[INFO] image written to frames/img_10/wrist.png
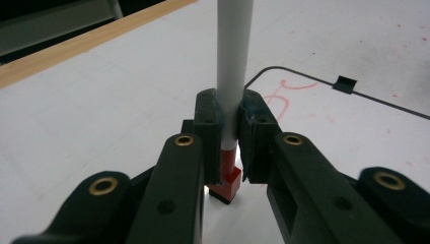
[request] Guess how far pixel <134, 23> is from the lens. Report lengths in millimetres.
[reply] Its depth is about 364 millimeters.
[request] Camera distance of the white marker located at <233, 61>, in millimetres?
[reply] Roughly 88 millimeters from the viewpoint.
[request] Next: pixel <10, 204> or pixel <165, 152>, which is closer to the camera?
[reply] Closer: pixel <165, 152>
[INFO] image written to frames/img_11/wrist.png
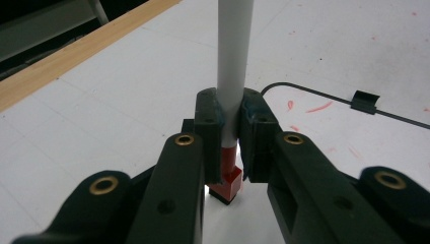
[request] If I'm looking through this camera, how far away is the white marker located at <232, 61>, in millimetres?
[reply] Looks like 82 millimeters.
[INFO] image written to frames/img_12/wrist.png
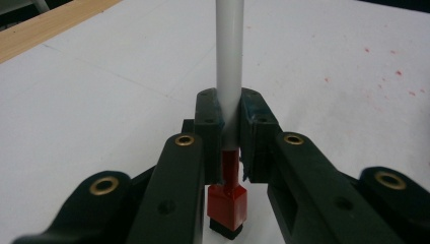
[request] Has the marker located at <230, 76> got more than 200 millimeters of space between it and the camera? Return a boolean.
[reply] False
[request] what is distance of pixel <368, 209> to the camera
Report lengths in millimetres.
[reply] Its depth is about 50 millimeters.
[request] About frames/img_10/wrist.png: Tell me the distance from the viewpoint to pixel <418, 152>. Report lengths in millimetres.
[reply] I'd estimate 150 millimeters.
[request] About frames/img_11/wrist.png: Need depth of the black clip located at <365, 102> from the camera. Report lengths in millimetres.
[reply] That's 168 millimeters.
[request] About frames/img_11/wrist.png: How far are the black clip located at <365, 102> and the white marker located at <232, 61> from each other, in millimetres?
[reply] Roughly 138 millimeters.
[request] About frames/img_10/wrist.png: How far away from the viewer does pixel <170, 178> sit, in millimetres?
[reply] 61 millimeters.
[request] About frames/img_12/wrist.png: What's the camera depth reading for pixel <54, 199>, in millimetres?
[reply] Its depth is about 124 millimeters.
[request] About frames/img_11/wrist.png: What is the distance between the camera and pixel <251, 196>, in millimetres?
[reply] I'd estimate 129 millimeters.
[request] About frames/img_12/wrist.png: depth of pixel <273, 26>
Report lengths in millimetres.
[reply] Roughly 254 millimeters from the viewpoint.
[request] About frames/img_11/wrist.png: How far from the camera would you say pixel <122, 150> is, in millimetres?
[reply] About 164 millimeters.
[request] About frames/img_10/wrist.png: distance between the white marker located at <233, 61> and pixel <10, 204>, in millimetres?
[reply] I get 162 millimeters.
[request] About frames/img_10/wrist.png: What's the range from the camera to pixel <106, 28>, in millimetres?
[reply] Around 364 millimeters.
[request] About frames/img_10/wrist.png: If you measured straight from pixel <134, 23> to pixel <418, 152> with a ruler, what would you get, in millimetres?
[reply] Close to 392 millimeters.
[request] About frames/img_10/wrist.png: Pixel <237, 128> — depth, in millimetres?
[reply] 103 millimeters.
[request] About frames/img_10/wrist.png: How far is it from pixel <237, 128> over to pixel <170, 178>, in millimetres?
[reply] That's roughly 49 millimeters.
